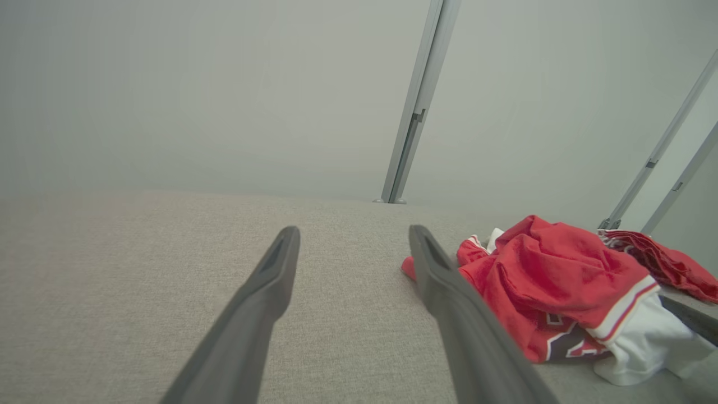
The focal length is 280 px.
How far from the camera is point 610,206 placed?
102.5 centimetres

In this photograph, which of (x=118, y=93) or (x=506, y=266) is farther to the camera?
(x=118, y=93)

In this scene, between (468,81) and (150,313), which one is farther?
(468,81)

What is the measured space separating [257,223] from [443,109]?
57.9 cm

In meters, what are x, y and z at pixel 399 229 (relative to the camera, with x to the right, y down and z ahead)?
(0.056, 0.021, 0.380)

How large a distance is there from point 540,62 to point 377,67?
442 mm

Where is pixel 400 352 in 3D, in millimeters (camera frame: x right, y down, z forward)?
(33, 107, 212)

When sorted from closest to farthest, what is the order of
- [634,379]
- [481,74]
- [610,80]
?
[634,379] < [481,74] < [610,80]

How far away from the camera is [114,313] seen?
0.195 meters

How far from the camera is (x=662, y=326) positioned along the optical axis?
218 mm

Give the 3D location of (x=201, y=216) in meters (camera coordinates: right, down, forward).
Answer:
(-0.187, 0.003, 0.326)

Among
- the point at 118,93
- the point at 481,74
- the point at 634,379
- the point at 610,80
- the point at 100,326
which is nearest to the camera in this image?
the point at 100,326

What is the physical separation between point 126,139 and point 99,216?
35.2 cm

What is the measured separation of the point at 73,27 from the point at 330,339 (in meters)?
0.665

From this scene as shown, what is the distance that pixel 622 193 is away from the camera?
1.003 meters

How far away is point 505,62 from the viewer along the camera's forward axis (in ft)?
2.224

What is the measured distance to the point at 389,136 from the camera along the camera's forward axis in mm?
700

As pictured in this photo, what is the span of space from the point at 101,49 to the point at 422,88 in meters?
0.647

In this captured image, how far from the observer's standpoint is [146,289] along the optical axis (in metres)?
0.218

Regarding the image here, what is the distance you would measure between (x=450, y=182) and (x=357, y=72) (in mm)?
416

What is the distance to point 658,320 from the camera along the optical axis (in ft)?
0.723

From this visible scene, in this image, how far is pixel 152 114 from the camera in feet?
1.766

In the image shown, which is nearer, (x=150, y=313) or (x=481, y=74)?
(x=150, y=313)
